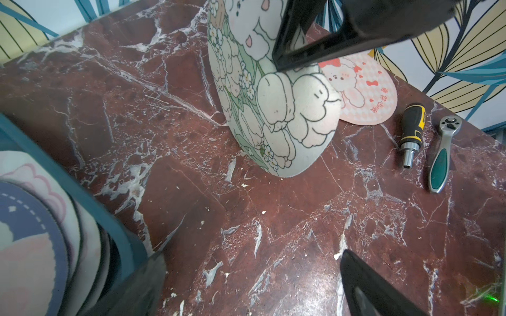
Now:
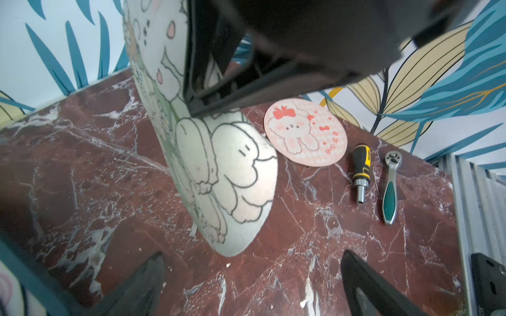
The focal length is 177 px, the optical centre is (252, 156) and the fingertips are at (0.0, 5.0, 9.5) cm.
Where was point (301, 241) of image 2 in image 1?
[338, 199]
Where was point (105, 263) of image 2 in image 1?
[145, 197]
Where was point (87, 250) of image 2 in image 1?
[127, 182]
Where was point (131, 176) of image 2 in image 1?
[163, 115]
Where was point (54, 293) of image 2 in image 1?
[108, 215]
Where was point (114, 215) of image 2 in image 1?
[150, 153]
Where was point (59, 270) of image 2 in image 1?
[103, 197]
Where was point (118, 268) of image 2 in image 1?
[157, 202]
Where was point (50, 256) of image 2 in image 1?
[93, 184]
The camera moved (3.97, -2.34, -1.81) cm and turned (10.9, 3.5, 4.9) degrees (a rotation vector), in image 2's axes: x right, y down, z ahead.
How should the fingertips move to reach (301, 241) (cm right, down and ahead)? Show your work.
Match in image 1: (338, 199)
Lens distortion: small
With the camera's turn undone = (338, 199) rotated by (-10.9, -3.5, -4.9) degrees = (335, 227)
Parallax in x = 335 − 301 = 34 px
Pixels from centre = 335 − 252 = 83 px
Depth = (focal length × move right − pixels from centre × move ahead) / parallax = (177 × 3.97 − 83 × (-1.81)) / 34 = (702.69 − (-150.23)) / 34 = 852.92 / 34 = 25.1 cm
Right of the camera ≈ 7.0 cm
Down from the camera ≈ 11.2 cm
From the fingertips = (right, down, depth) − fingertips = (7.0, 11.2, 25.1) − (0.0, 5.0, 9.5) = (7.0, 6.2, 15.6) cm
Would closing now pinch that exact spot? no
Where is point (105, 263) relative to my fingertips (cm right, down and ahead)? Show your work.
Match in image 1: (145, 197)
Lens distortion: small
With the camera's turn undone = (145, 197) rotated by (-10.9, -3.5, -4.9) degrees = (127, 248)
Parallax in x = 127 − 105 = 22 px
Pixels from centre = 127 − 252 = -125 px
Depth = (focal length × move right − pixels from centre × move ahead) / parallax = (177 × 3.97 − (-125) × (-1.81)) / 22 = (702.69 − 226.25) / 22 = 476.44 / 22 = 21.7 cm
Right of the camera ≈ -18.0 cm
Down from the camera ≈ 12.3 cm
From the fingertips = (right, down, depth) − fingertips = (-18.0, 12.3, 21.7) − (0.0, 5.0, 9.5) = (-18.0, 7.3, 12.2) cm
Would closing now pinch that exact spot? no
